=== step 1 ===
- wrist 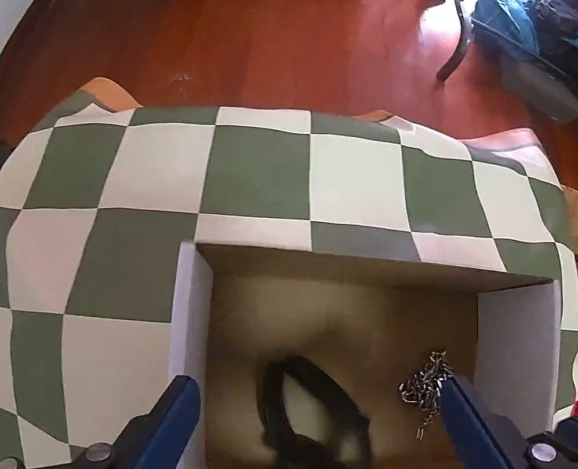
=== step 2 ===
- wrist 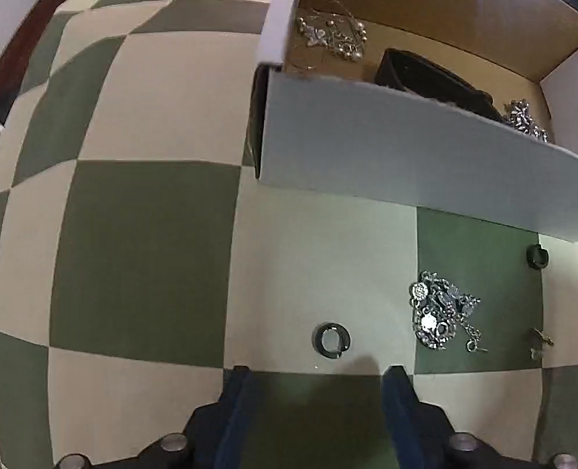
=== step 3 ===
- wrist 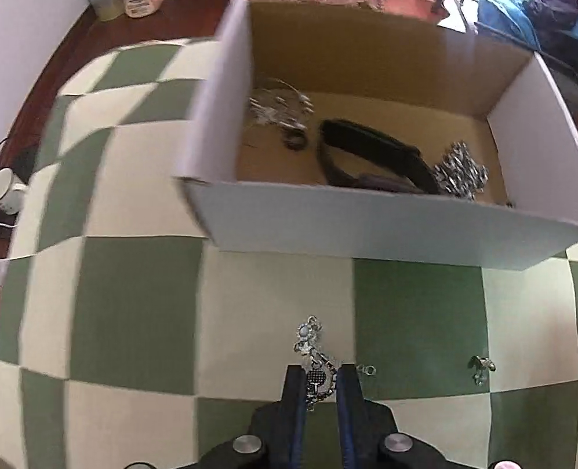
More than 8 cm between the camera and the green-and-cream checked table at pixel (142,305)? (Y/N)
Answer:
Y.
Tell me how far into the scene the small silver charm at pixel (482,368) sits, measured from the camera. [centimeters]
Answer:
Around 15.7 cm.
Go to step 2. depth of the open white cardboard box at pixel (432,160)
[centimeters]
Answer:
Around 10.6 cm.
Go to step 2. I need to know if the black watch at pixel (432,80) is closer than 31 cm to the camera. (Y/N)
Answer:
Y.
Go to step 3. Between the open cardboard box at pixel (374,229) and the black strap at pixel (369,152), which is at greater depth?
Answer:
The black strap.
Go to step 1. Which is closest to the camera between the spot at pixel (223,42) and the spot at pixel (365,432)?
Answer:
The spot at pixel (365,432).
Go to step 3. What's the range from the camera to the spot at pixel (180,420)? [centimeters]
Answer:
Around 14.7 cm.
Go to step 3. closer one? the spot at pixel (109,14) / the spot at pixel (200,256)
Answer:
The spot at pixel (200,256).
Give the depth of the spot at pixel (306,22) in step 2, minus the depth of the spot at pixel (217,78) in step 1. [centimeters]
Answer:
-61.2 cm.
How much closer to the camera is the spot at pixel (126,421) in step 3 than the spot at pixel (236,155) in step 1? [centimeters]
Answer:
11.3 cm.
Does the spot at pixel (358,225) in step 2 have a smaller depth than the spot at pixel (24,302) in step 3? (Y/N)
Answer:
Y.
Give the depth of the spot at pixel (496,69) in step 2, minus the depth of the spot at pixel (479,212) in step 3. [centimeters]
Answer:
6.5 cm.
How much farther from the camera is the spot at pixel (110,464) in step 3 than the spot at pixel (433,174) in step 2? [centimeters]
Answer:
2.1 cm.
